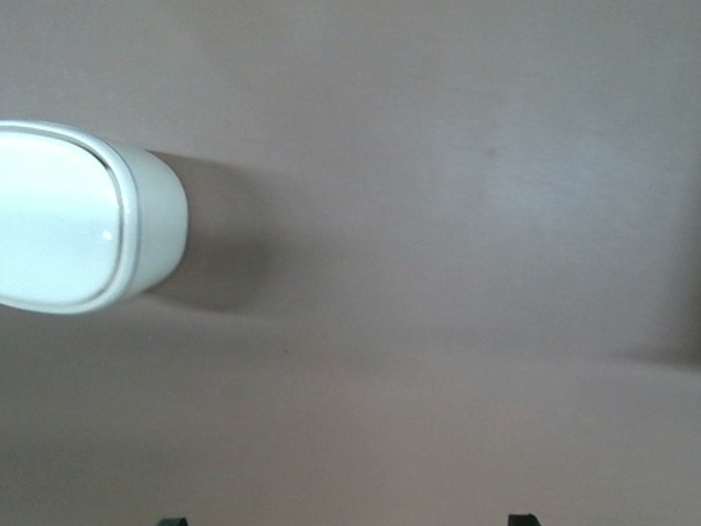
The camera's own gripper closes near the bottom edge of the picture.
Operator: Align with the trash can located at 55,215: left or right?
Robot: Left.
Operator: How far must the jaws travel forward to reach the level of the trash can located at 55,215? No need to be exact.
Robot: About 22 centimeters.
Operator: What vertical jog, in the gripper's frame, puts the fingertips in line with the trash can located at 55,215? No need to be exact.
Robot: Up by 10 centimeters.
